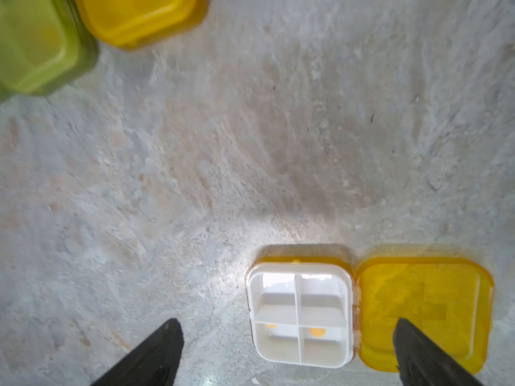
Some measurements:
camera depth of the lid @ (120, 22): 121 millimetres
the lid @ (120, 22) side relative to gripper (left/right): left
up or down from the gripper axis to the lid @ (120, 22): up
